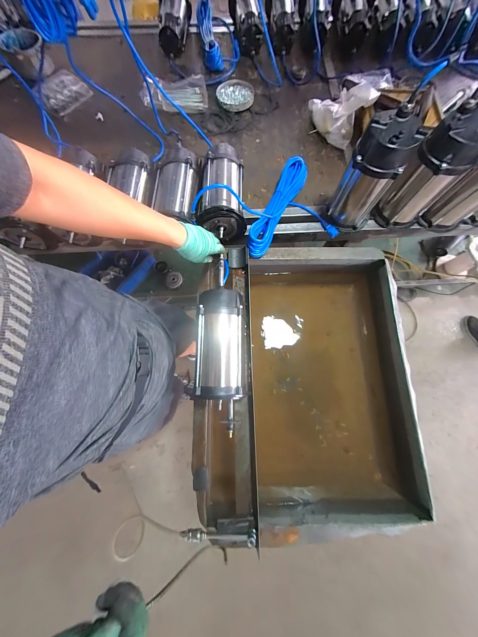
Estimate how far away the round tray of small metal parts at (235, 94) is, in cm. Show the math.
Edge pixels: (215, 95), (254, 95)
Physical size ≈ 14.9 cm
Size in pixels = 254 − 215 = 39 px
Focal length ≈ 210 px
Depth = focal length × physical size ÷ size in pixels = 210 × 14.9 ÷ 39 = 80.2 cm
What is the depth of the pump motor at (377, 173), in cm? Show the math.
Edge pixels: (414, 104), (334, 224)
Physical size ≈ 38.3 cm
Size in pixels = √((414 − 334)² + (224 − 104)²) = 144 px
Depth = focal length × physical size ÷ size in pixels = 210 × 38.3 ÷ 144 = 55.9 cm
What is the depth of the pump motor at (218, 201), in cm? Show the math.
Edge pixels: (219, 143), (224, 244)
Physical size ≈ 30.0 cm
Size in pixels = √((224 − 219)² + (244 − 143)²) = 101 px
Depth = focal length × physical size ÷ size in pixels = 210 × 30.0 ÷ 101 = 62.4 cm
